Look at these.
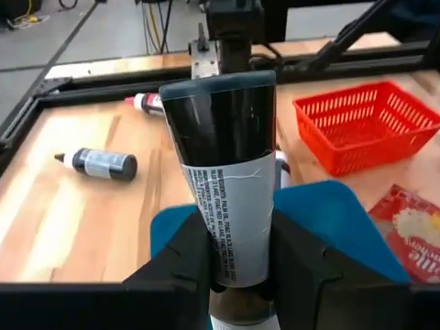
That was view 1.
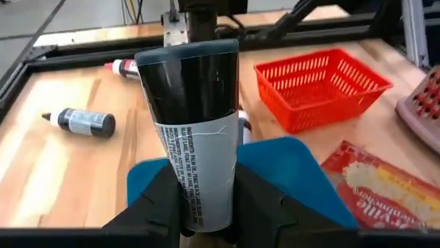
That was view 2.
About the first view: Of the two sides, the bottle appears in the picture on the left.
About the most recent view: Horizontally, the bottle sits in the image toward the left.
